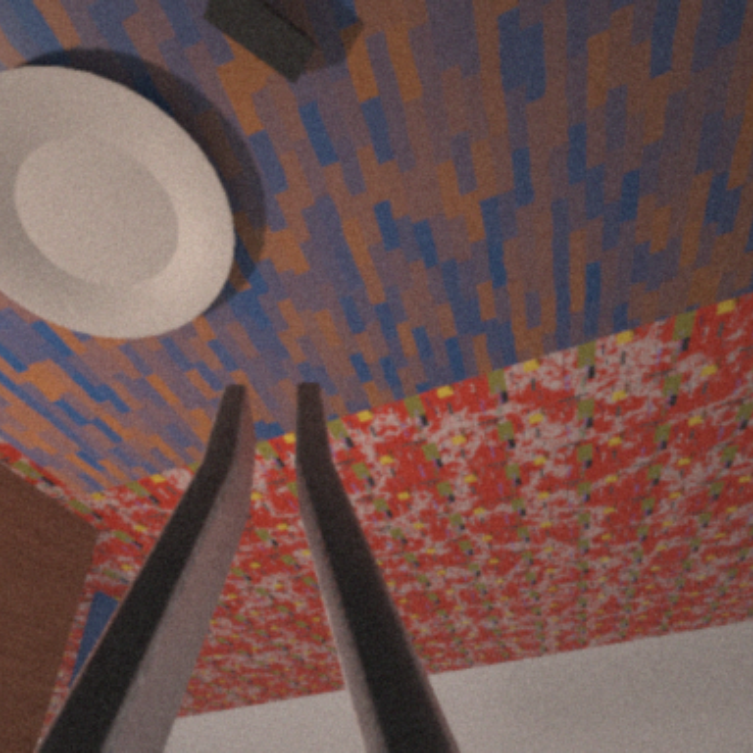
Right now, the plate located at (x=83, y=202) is 34.9 centimeters from the gripper tips.
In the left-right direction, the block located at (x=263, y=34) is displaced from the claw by 1.9 centimeters to the left.
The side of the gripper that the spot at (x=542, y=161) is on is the right.
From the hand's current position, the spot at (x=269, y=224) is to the left.
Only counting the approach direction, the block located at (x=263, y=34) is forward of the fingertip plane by 28.2 centimeters.
